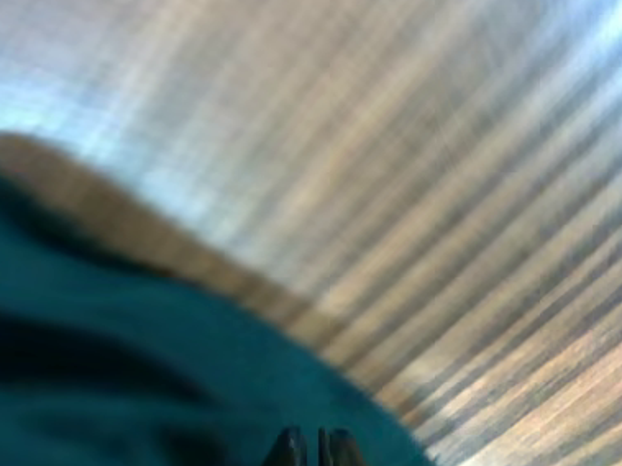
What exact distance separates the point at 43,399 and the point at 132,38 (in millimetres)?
77

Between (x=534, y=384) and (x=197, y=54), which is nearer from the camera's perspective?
(x=197, y=54)

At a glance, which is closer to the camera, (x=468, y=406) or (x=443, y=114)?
(x=443, y=114)

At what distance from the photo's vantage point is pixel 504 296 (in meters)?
0.104

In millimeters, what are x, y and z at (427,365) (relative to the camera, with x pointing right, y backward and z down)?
(25, -111, 28)

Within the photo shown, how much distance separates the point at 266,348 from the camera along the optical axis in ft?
0.355

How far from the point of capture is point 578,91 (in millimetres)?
86

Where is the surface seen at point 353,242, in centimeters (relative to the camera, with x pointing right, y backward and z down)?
(0.8, -9.8, 0.2)

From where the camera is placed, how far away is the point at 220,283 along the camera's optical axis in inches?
4.00

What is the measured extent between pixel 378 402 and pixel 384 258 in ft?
0.119

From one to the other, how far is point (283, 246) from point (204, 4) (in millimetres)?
42

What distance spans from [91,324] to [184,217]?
0.030 meters

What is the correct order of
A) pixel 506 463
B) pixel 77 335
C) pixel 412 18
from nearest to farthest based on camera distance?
1. pixel 412 18
2. pixel 77 335
3. pixel 506 463

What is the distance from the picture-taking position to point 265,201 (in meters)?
0.094

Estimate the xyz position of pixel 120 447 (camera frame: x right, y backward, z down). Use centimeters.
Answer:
(-4.3, -12.0, 4.9)

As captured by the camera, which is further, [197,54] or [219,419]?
[219,419]

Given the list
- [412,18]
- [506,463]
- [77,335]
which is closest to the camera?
[412,18]

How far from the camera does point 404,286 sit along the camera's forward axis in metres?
0.102

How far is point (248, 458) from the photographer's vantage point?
12.2 centimetres

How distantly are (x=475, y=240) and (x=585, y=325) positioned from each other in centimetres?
3.3

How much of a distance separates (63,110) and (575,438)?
12.8cm

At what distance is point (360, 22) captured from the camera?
0.082 m

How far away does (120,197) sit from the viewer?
0.094 metres
